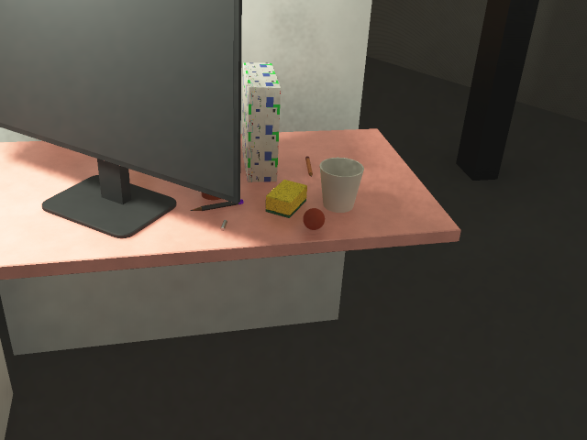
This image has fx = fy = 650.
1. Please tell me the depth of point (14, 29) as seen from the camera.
About 1.22 m.
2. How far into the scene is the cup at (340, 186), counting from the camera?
Depth: 1.29 m.
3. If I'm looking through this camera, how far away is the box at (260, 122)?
That's 1.36 m.
